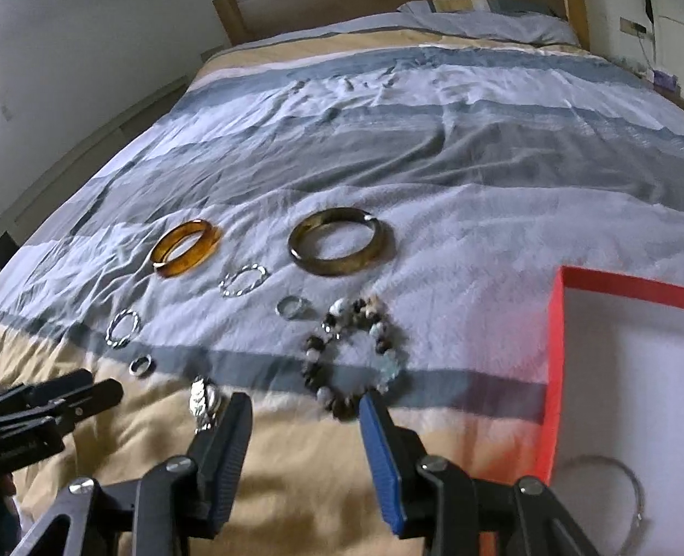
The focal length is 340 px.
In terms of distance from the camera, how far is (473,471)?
0.126m

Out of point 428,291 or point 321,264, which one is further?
point 321,264

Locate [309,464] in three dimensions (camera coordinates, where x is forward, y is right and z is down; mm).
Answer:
(143, -14, 89)

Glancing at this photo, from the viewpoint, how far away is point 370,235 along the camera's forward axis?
0.262m

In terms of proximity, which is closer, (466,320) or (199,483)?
(199,483)

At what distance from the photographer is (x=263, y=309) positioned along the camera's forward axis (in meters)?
0.228

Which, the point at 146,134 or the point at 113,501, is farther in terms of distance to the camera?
the point at 146,134

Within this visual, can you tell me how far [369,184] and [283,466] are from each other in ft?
0.832

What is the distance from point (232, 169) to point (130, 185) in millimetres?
275

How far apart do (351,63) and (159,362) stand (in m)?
0.943

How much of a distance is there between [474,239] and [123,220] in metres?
0.461

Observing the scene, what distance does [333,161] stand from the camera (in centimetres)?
36.4

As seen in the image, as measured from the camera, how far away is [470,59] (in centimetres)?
70.1

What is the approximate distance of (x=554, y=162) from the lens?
0.924 ft

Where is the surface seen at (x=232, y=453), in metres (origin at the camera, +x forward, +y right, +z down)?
(0.081, -0.030, 0.049)

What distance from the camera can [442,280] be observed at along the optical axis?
0.215m

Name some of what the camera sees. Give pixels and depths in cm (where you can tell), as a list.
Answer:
- red box [556, 360]: 13.3 cm
- bead bracelet [355, 355]

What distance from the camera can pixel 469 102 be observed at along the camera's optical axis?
1.452 ft
